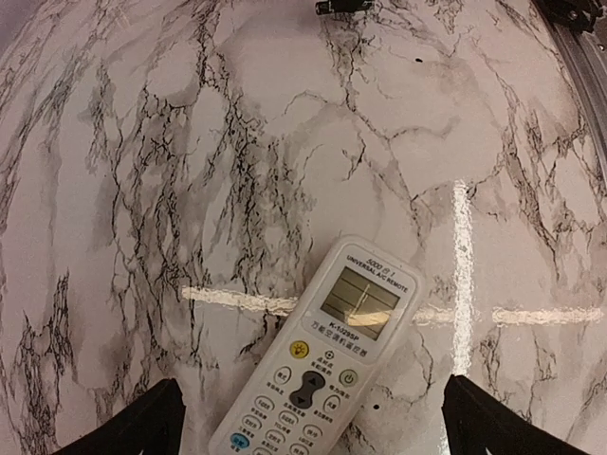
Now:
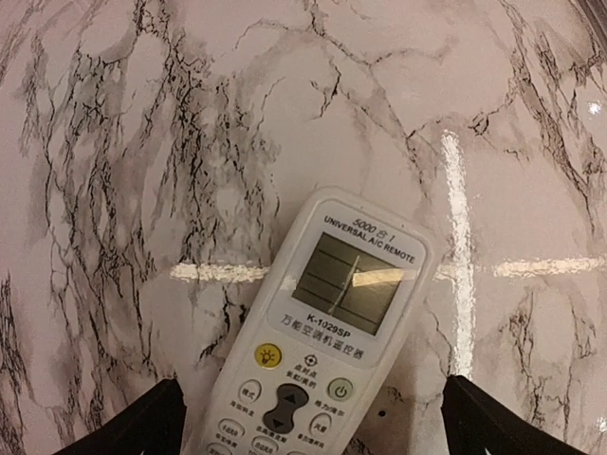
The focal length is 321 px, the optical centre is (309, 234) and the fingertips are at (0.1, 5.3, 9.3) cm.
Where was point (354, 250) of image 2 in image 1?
[365, 280]
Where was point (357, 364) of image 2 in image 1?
[361, 360]
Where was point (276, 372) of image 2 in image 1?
[304, 361]
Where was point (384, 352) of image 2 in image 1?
[381, 353]
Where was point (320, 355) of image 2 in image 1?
[336, 351]
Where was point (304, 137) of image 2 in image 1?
[335, 194]
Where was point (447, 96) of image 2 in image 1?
[445, 167]
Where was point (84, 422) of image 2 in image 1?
[125, 402]
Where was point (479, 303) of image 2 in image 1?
[456, 329]
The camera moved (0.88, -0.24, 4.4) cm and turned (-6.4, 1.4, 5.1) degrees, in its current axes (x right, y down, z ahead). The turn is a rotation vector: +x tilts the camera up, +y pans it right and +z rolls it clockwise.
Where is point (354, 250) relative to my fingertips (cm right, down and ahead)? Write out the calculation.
Match in image 1: (365, 280)
Lens distortion: too large to triangulate
Estimated depth ≈ 9.8 cm
Right of the camera = (x - centre x) × depth / focal length = (354 - 309) × 9.8 / 321 = 1.4 cm
Down from the camera = (y - centre y) × depth / focal length = (250 - 234) × 9.8 / 321 = 0.5 cm
Offset = (right, down, depth) - fingertips = (1.4, 0.5, 9.8) - (0.1, 5.3, 9.3) = (1.3, -4.8, 0.5) cm
Is that point where the fingertips would close? no
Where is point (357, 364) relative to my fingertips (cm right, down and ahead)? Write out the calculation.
Match in image 1: (361, 360)
Lens distortion: small
With the camera's turn undone = (361, 360) rotated by (6.4, -1.4, -5.1) degrees = (360, 315)
Shift in y = 315 - 364 = -49 px
Pixels from centre = 315 - 234 = 81 px
Depth = (focal length × move down - pixels from centre × move ahead) / shift = (321 × (-0.24) - 81 × 4.4) / (-49) = (-77.04 - 356.4) / (-49) = -433.44 / (-49) = 8.8 cm
Right of the camera ≈ 1.4 cm
Down from the camera ≈ 3.8 cm
Offset = (right, down, depth) - fingertips = (1.4, 3.8, 8.8) - (0.1, 5.3, 9.3) = (1.3, -1.5, -0.5) cm
Is that point where the fingertips would close? maybe
